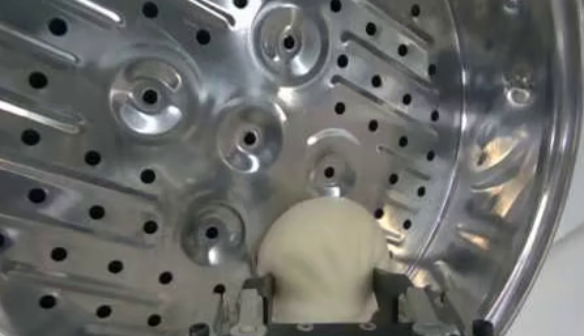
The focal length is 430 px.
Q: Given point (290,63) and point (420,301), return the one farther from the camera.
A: point (290,63)
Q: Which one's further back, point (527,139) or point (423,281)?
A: point (423,281)
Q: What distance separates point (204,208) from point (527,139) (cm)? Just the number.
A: 17.2
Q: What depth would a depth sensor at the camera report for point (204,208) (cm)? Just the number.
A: 21.4
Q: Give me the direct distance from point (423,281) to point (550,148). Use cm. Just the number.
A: 10.9
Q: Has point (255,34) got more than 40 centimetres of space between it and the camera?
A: No.
